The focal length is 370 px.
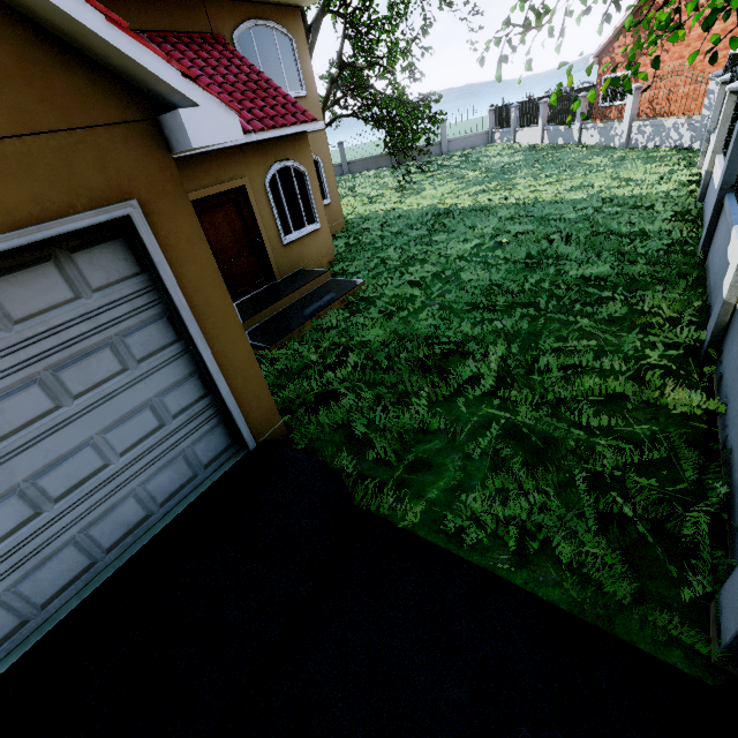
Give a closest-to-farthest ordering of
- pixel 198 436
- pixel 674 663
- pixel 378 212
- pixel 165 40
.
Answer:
pixel 674 663 → pixel 198 436 → pixel 165 40 → pixel 378 212

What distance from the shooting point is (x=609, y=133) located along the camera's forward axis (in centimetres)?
1766

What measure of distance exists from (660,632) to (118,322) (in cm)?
452

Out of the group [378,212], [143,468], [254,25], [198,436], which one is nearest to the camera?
[143,468]

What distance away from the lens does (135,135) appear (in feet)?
8.70

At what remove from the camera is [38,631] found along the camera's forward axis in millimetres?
2795

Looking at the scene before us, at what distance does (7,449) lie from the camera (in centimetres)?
248

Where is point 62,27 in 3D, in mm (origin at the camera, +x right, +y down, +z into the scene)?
(-1784, -1992, 2150)

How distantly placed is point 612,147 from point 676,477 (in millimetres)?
20133

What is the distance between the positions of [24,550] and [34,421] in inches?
37.9

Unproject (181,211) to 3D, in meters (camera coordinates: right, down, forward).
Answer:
(-1.53, -1.28, 3.01)

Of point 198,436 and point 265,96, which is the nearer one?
point 198,436

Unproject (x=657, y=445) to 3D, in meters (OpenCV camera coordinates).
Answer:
(2.94, 0.78, 3.76)

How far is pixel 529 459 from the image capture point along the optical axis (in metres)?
3.59

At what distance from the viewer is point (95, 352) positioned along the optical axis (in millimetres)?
2791

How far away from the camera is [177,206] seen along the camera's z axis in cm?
297

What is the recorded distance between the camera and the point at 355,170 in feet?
92.3

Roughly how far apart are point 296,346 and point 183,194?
3.68m

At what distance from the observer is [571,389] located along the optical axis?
434 centimetres

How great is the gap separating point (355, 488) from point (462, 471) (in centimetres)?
112

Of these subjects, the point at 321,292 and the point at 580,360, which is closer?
the point at 580,360

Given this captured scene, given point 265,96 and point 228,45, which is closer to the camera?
point 265,96

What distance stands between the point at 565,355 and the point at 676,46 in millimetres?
21373
